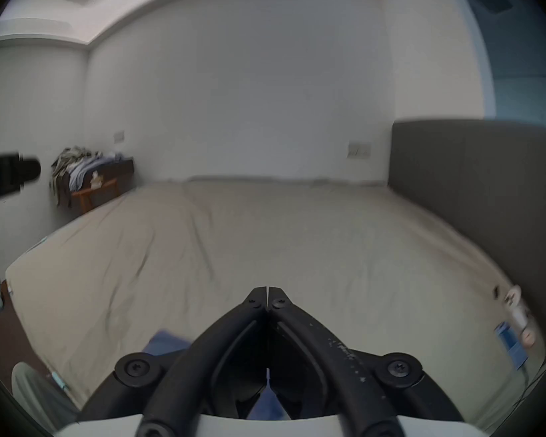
> Please give distance of point (211,310) from point (201,83).
A. 59.5 in B. 28.9 in
A. 59.5 in
> Less than 10 in between the lens and point (169,253)?
A. Yes B. No
B. No
> Does the gap between the lens and point (211,310) exceed 20 in?
A. Yes B. No
B. No
> distance from camera to point (264,140)?
A. 35.5 in B. 50.6 in C. 72.1 in
B. 50.6 in
> Depth estimate for point (247,142), please.
A. 112.6 in B. 51.3 in
B. 51.3 in
> Is the separation between point (201,83) and the camera under 100 in?
A. Yes B. No
A. Yes
> Point (325,109) — depth?
A. 184.3 in B. 91.1 in C. 45.0 in
C. 45.0 in
> Give me the direct distance from point (169,253) to point (264,140).
A. 88.9 in B. 191.8 in C. 19.1 in D. 41.2 in
D. 41.2 in
